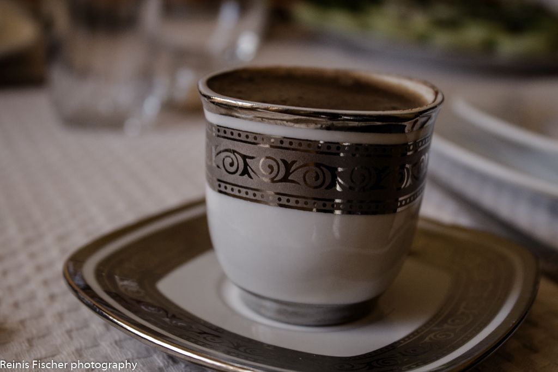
the white porcelain cup at (313, 194) distance from viewpoint = 23.2 cm
lens-to-cup base distance = 24.8 cm
the surface at (384, 79) observed depth = 27.0 cm
closer to viewer the surface at (519, 262) vs the surface at (299, 121) = The surface at (299, 121)
the surface at (228, 165) distance from viewpoint = 24.0 cm
